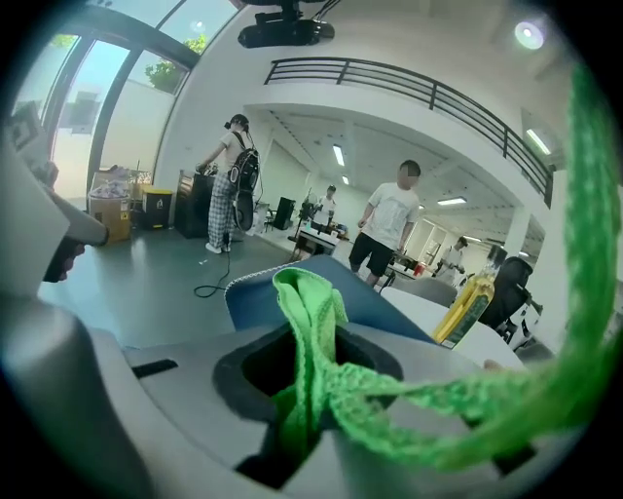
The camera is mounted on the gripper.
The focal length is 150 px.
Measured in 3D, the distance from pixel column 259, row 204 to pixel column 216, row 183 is 1.94 metres.
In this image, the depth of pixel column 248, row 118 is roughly 2.24 metres.
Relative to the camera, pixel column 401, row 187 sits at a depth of 1.27 metres.
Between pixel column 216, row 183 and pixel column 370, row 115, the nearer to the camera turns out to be pixel column 216, row 183.
